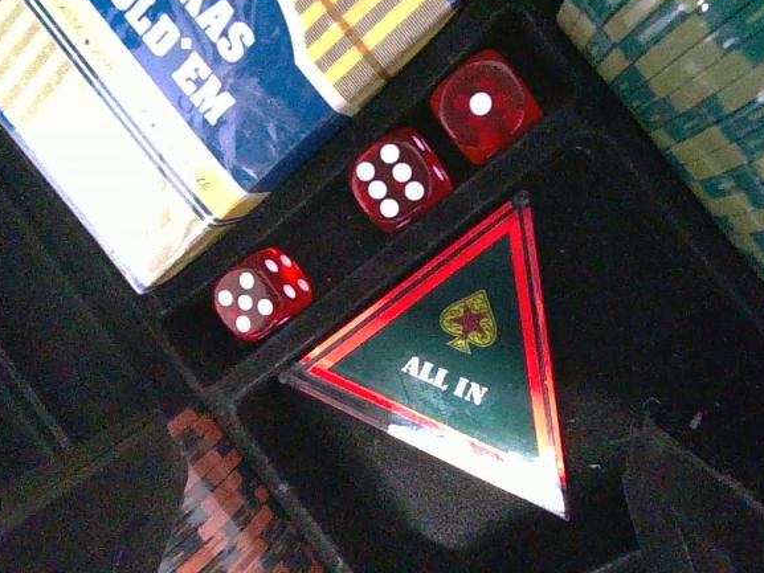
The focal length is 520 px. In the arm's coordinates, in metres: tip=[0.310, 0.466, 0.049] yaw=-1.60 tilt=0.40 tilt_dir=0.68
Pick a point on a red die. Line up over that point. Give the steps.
Red die: at (485, 106)
Going straight down, the gripper lands at: (428, 392)
Offset right in the image ≈ 0.012 m
Offset up in the image ≈ 0.060 m
Image right, in the arm's axes = (cos(yaw), sin(yaw)) = (cos(-1.60), sin(-1.60)) = (-0.029, -1.000)
Image up, in the arm's axes = (-sin(yaw), cos(yaw)) = (1.000, -0.029)
Move = offset right · image right + offset up · image up = 0.012 · (-0.029, -1.000) + 0.060 · (1.000, -0.029) = (0.060, -0.014) m
Target = tip + move = (0.310, 0.466) + (0.060, -0.014) = (0.370, 0.452) m
Distance to move = √(0.060² + (-0.014)²) = 0.062 m
Lined up already (within 0.02 m)? 0.062 ≥ 0.02, so no
